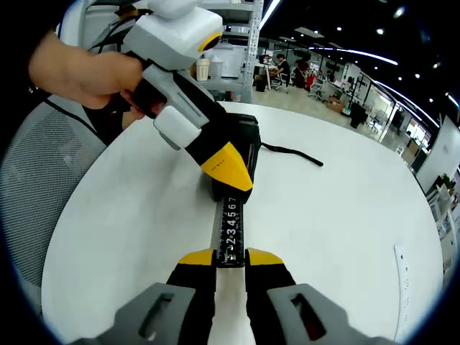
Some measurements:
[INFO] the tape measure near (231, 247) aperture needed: 2.1 centimetres
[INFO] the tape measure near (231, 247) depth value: 11.9 centimetres
